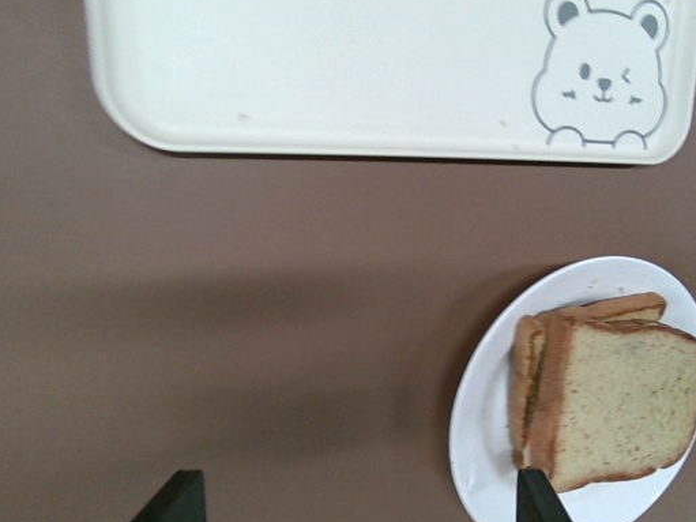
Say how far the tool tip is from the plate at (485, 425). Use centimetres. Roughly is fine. Approximately 22 cm.
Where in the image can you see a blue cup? Not visible.
